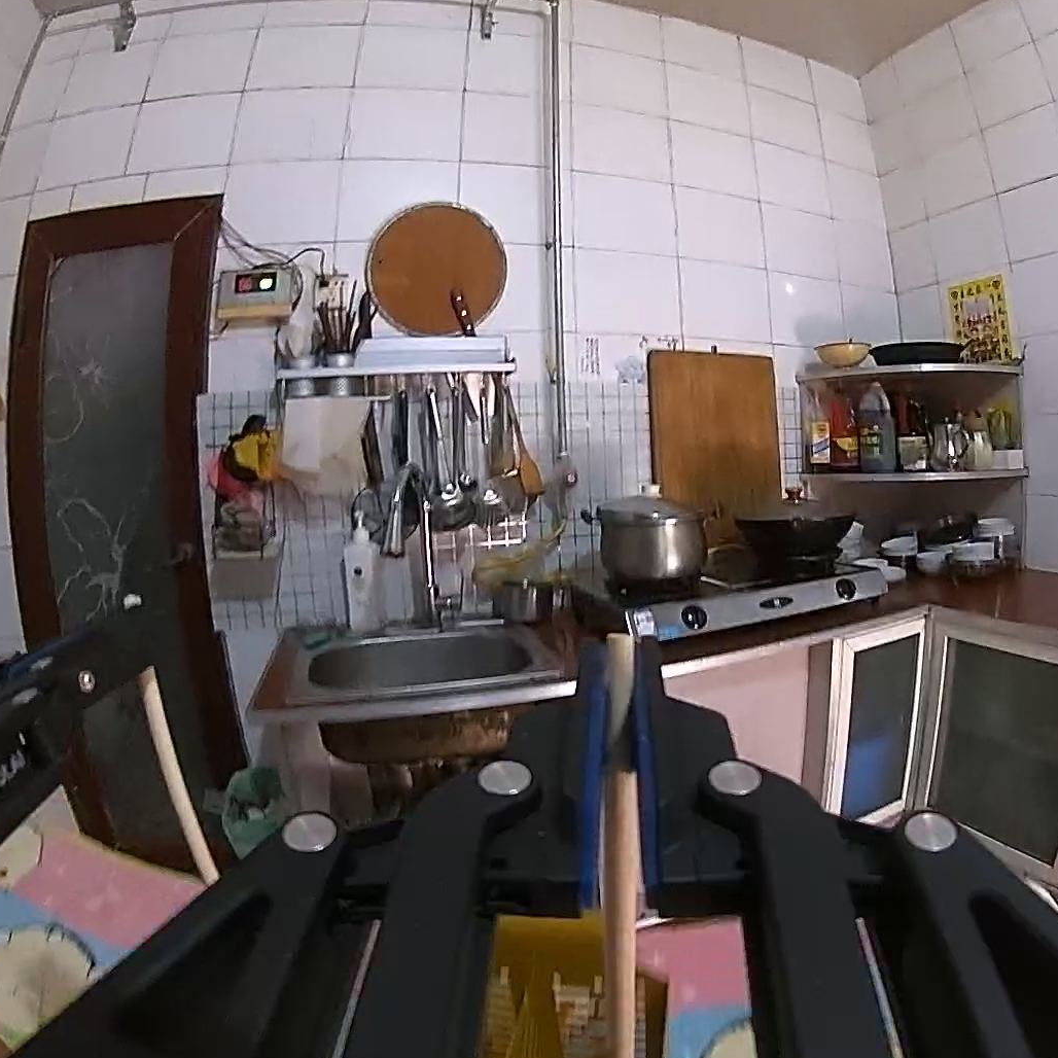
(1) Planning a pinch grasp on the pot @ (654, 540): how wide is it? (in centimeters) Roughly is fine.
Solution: 23 centimeters or so.
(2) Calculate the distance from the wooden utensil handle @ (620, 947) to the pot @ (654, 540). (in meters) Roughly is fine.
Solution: 1.27 meters
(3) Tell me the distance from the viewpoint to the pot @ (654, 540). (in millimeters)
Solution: It's roughly 1363 millimeters from the lens.
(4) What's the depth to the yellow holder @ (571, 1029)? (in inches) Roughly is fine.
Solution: Around 10 inches.
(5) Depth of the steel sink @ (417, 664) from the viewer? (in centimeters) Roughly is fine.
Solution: 121 centimeters.
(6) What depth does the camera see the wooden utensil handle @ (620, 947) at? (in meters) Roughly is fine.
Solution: Roughly 0.10 meters from the viewpoint.
